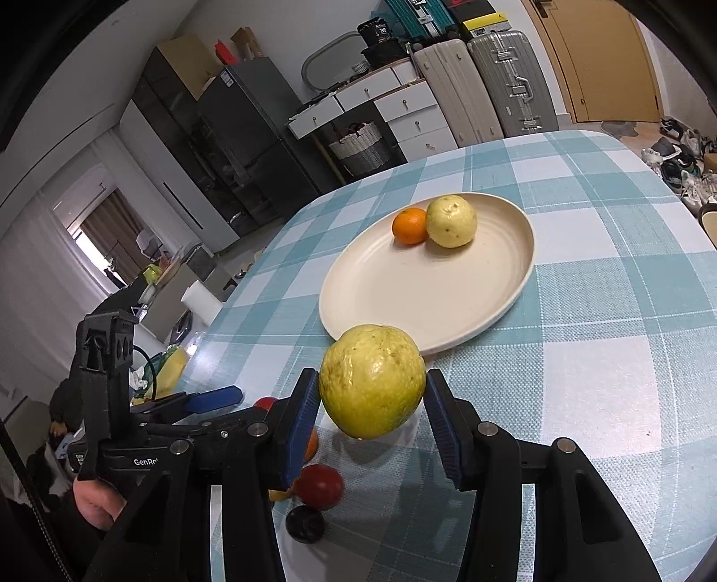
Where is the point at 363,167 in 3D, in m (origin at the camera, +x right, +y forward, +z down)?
(-0.051, 1.662, -0.950)

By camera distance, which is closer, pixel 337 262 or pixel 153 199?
pixel 337 262

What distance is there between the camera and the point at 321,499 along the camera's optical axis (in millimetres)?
130

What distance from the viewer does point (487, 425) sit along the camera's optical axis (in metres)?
0.074

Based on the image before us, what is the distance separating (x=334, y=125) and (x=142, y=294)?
1.828 metres

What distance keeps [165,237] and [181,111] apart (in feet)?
5.121

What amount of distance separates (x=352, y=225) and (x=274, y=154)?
1.808 m

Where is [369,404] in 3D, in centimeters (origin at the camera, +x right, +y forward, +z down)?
(-0.1, 10.0, 3.6)

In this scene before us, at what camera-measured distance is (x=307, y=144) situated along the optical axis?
1.765 meters

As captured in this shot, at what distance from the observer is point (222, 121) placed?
1.536 m

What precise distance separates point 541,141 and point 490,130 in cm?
122.8

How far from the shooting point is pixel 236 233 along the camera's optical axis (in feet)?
8.897

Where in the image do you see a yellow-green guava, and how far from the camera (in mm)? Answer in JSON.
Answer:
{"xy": [373, 381], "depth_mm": 101}

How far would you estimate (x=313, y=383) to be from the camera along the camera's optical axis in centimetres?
10.7

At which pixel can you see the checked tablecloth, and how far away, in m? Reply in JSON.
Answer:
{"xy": [605, 358], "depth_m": 0.117}

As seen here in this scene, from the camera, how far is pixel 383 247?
299 millimetres

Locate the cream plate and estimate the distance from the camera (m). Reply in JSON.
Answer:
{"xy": [403, 314], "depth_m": 0.223}

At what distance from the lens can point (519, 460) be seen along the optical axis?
0.058 m

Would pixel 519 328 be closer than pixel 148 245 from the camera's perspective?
Yes

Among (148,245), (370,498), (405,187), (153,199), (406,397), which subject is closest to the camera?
(406,397)
